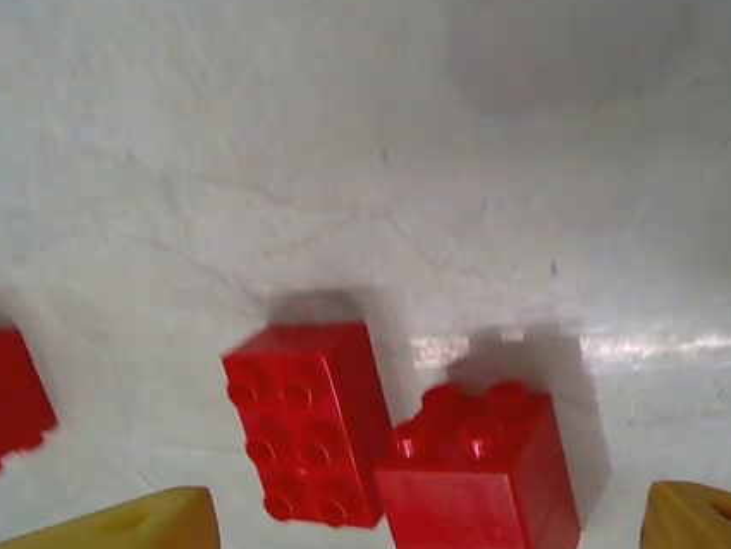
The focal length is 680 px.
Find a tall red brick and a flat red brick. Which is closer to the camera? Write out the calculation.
Tall red brick: at (485, 524), depth ≈ 13.3 cm
Flat red brick: at (305, 420), depth ≈ 16.1 cm
Depths: 13.3 < 16.1
Closer: tall red brick
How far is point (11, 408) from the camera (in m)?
0.23
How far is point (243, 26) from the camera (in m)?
0.15
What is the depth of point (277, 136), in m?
0.16
